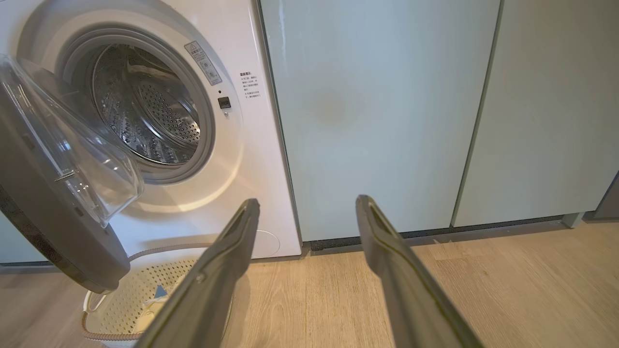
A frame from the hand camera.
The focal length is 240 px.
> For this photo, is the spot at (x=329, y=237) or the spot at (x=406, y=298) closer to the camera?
The spot at (x=406, y=298).
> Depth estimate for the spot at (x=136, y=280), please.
23.8 inches.
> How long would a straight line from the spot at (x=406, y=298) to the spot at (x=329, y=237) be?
24.1 inches.
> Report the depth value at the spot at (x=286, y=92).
18.2 inches.
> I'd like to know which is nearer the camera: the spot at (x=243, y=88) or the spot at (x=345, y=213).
The spot at (x=243, y=88).
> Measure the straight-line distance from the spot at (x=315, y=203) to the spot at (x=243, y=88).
12.4 inches.
